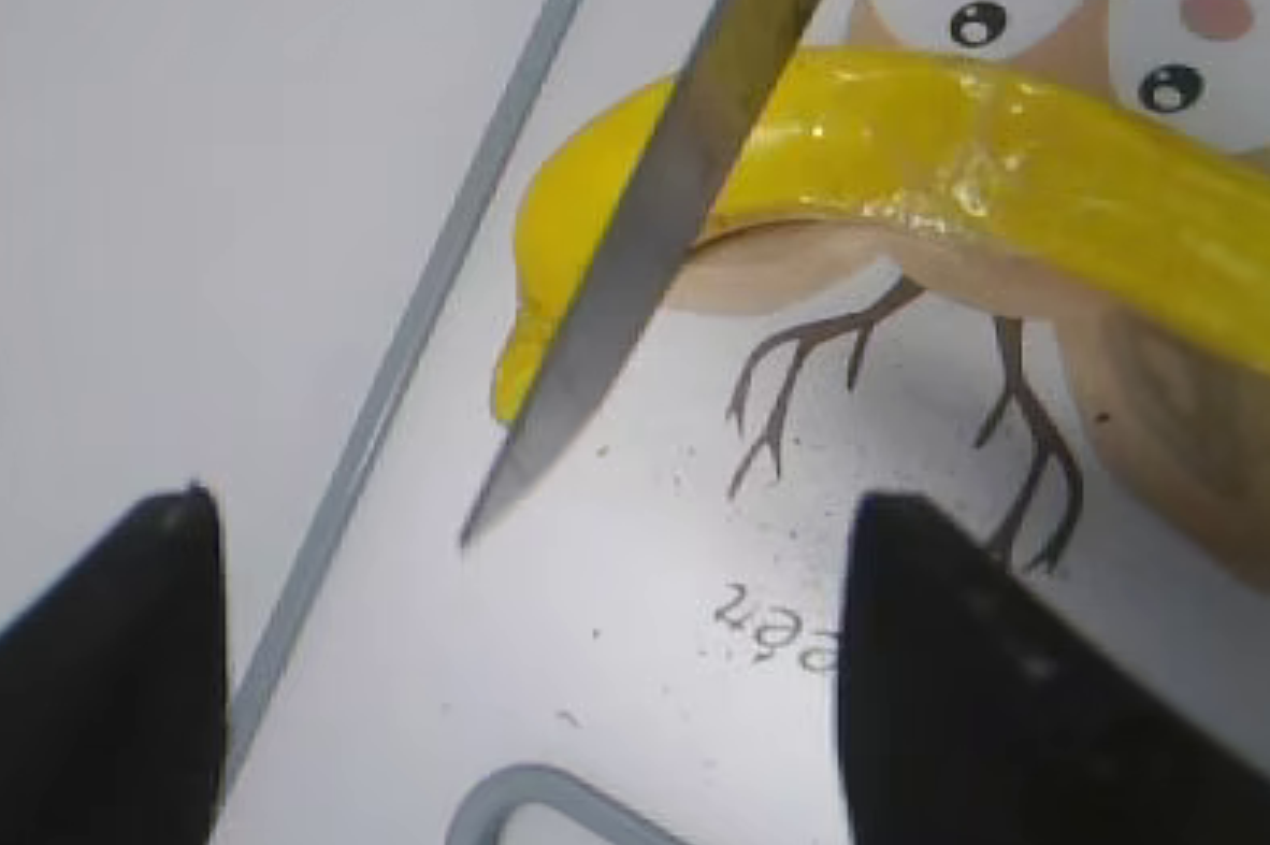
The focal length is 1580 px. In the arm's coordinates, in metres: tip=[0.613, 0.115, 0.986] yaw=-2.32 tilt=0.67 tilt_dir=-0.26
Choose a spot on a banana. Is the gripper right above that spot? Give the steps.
Banana: pixel (894, 140)
Where the gripper would land: (885, 583)
Error right in the picture ≈ 0.010 m
Error up in the picture ≈ 0.080 m
Picture right, in the arm's axes = (cos(yaw), sin(yaw)) = (cos(-2.32), sin(-2.32)) = (-0.681, -0.732)
Picture up, in the arm's axes = (-sin(yaw), cos(yaw)) = (0.732, -0.681)
Move = error right * picture right + error up * picture up = 0.010 * (-0.681, -0.732) + 0.080 * (0.732, -0.681) = (0.052, -0.062) m
Target = tip + move = (0.613, 0.115) + (0.052, -0.062) = (0.665, 0.053) m
Length of the move = sqrt(0.052^2 + (-0.062)^2) = 0.081 m
Lined up (within 0.02 m)? 0.081 >= 0.02, so no
